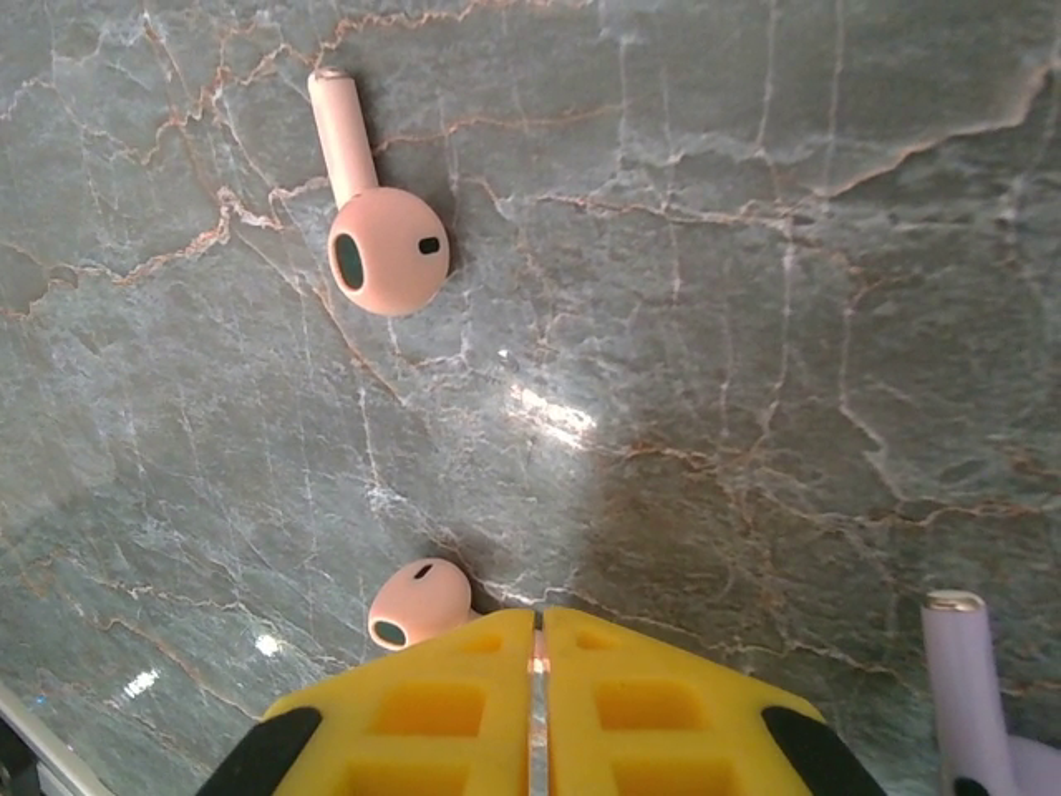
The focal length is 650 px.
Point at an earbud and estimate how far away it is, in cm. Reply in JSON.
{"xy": [425, 601], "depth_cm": 9.8}
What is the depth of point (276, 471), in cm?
12.3
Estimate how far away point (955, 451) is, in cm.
6.5
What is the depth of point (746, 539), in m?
0.080
